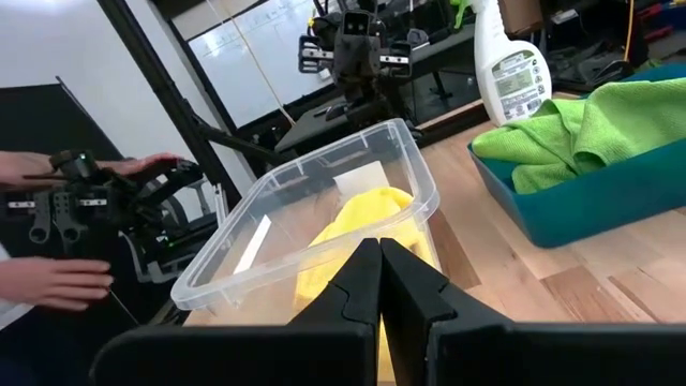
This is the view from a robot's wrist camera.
Would you say the spot at pixel (487,146) is behind the spot at pixel (658,301), depth-wise, from the camera's view? Return a boolean.

True

